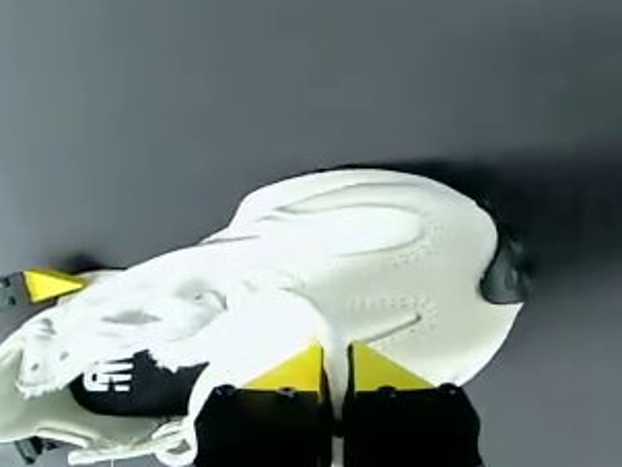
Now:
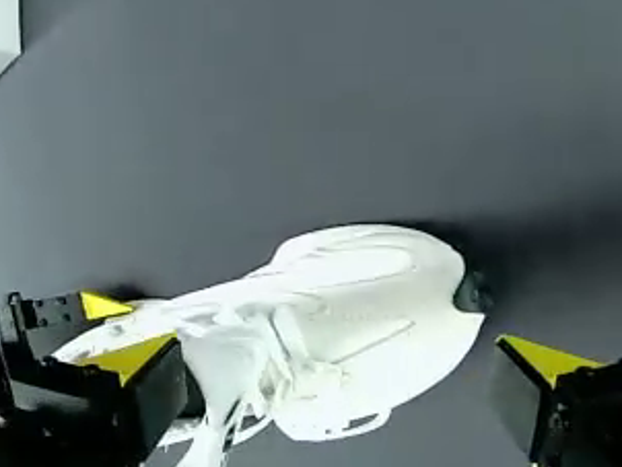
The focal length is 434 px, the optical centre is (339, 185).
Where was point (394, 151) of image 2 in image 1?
[386, 76]
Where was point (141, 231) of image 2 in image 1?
[91, 191]
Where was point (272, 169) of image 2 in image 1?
[231, 107]
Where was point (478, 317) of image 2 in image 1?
[514, 309]
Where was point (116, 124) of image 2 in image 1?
[56, 68]
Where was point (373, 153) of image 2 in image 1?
[359, 79]
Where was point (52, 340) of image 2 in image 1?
[6, 326]
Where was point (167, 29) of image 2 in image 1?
out of view
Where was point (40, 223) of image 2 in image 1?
out of view
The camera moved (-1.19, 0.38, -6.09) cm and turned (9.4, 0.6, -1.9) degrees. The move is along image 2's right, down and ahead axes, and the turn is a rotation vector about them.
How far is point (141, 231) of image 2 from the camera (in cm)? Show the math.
Match in image 1: (91, 191)
Lens distortion: too large to triangulate
Estimated depth ~ 29.6 cm
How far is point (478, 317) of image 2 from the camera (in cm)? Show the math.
Match in image 1: (514, 309)
Lens distortion: too large to triangulate
Estimated depth ~ 18.4 cm
